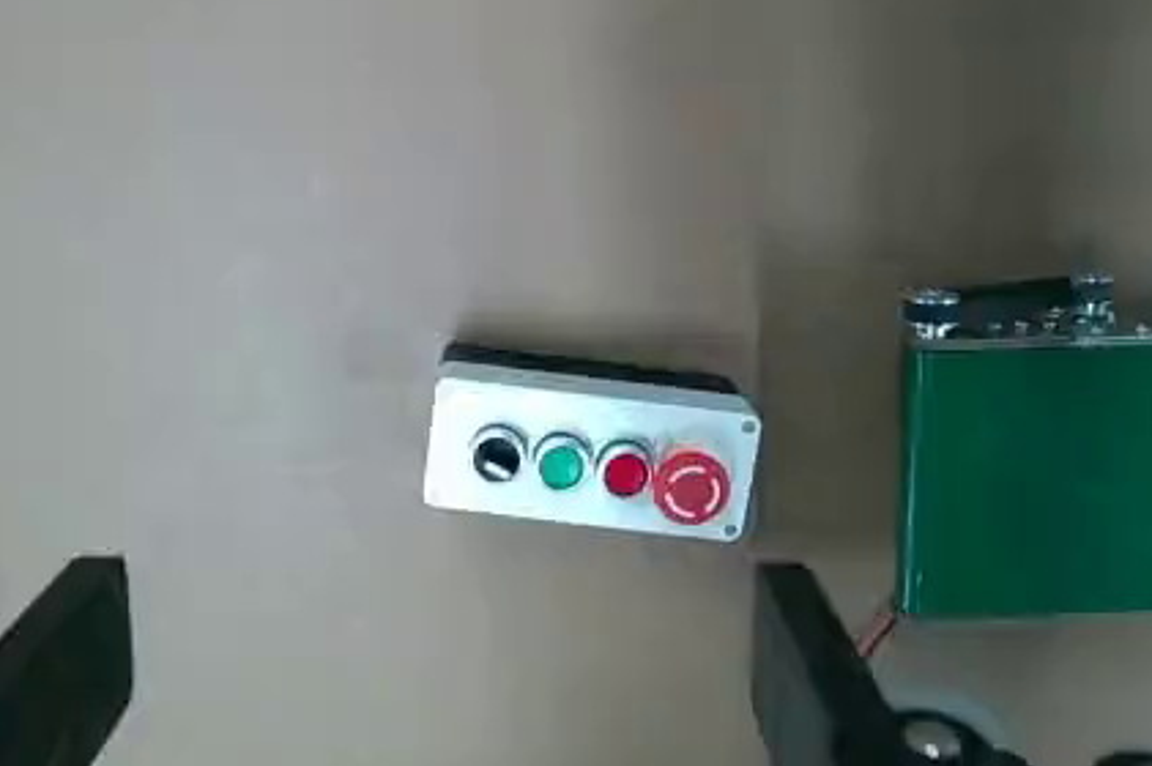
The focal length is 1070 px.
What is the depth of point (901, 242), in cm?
60.4
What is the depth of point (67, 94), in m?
0.584
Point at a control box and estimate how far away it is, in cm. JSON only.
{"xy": [565, 439], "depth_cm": 54.6}
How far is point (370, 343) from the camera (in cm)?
61.1
